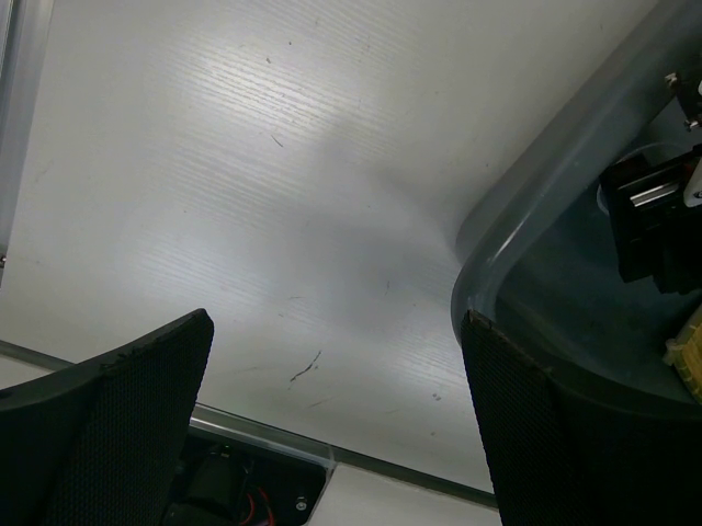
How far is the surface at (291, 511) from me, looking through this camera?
0.424m
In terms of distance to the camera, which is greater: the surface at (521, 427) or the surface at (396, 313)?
The surface at (396, 313)
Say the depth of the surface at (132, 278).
0.358m
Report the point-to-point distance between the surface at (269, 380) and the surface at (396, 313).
0.130m
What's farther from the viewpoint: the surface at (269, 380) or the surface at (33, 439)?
The surface at (269, 380)
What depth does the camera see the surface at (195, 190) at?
0.339m
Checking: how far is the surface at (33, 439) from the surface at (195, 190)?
0.297m
